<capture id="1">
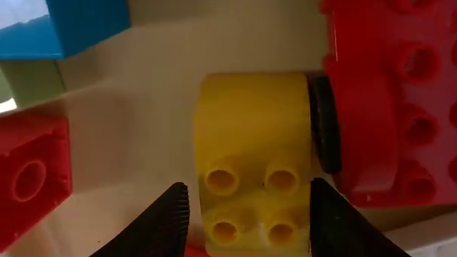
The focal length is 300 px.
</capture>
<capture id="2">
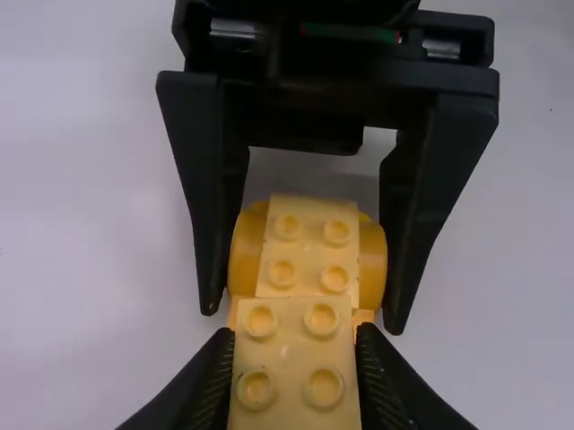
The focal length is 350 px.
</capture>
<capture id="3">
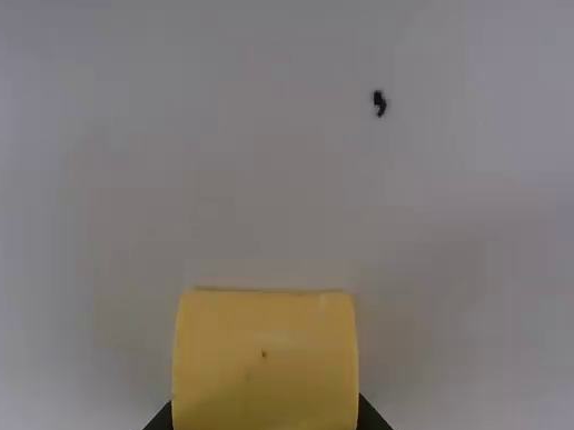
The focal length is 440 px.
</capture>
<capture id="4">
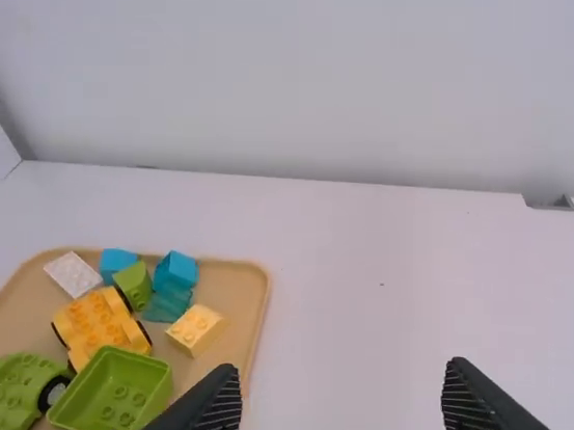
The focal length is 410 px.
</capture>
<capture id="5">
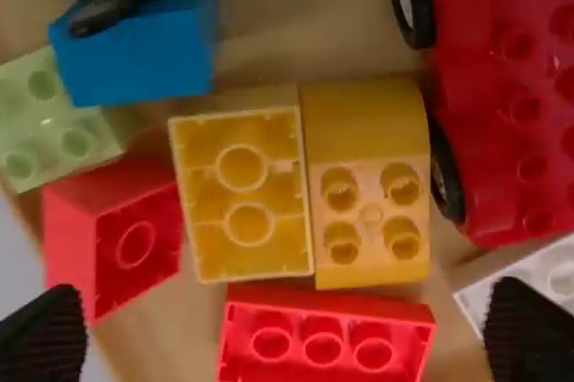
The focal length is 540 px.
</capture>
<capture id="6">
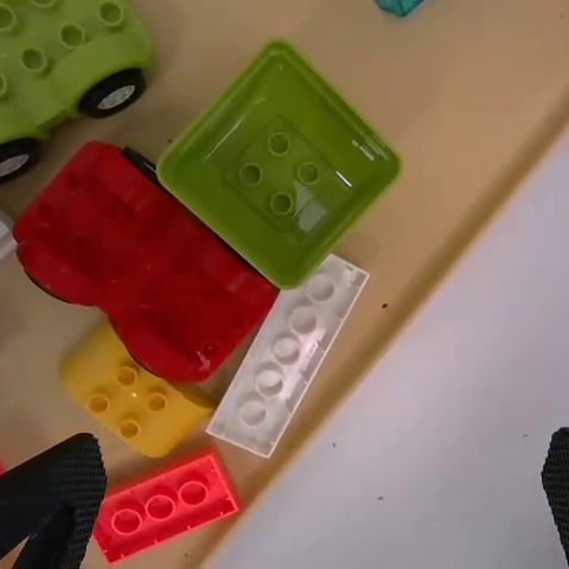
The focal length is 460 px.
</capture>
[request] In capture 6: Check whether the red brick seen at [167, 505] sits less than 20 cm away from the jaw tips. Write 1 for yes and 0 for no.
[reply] 1
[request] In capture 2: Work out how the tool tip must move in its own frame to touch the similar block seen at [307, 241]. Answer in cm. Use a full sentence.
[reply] Seen from the gripper's frame, the fingertips reach the similar block seen at [307, 241] by moving 0.4 cm right, 1.5 cm up and 3.0 cm forward.
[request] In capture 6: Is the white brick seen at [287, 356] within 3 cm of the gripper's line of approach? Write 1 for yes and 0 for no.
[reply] 0
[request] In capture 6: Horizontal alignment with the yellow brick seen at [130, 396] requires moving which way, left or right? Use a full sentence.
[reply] For alignment with the yellow brick seen at [130, 396], the direction of travel is left.
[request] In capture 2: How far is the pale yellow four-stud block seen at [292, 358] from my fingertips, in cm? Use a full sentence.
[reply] The straight-line distance between the gripper tips and the pale yellow four-stud block seen at [292, 358] is 0.5 cm.
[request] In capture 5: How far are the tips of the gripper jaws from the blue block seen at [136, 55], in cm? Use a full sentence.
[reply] Measured at the fingertips, my distance to the blue block seen at [136, 55] is 6.3 cm.
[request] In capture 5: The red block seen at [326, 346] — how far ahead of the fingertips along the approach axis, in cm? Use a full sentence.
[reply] Ignoring sideways offset, the red block seen at [326, 346] is ahead of the fingertips along the tool axis by 5.2 cm.
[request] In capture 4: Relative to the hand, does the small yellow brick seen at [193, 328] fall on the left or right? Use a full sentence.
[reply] Aligning the TCP with the small yellow brick seen at [193, 328] requires a shift to the left.
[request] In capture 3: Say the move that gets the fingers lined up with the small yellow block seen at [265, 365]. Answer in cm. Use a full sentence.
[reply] In the wrist camera view, aligning the jaws with the small yellow block seen at [265, 365] takes a move of 0.0 cm left and 2.4 cm up.
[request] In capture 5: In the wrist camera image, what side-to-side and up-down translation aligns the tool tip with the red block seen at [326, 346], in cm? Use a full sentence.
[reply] The alignment correction needed for the red block seen at [326, 346] in the gripper's own frame is 1.3 cm right and 6.9 cm down.
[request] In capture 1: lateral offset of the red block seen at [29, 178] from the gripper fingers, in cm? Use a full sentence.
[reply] Laterally, the red block seen at [29, 178] lies away from the gripper tips by 7.4 cm left.
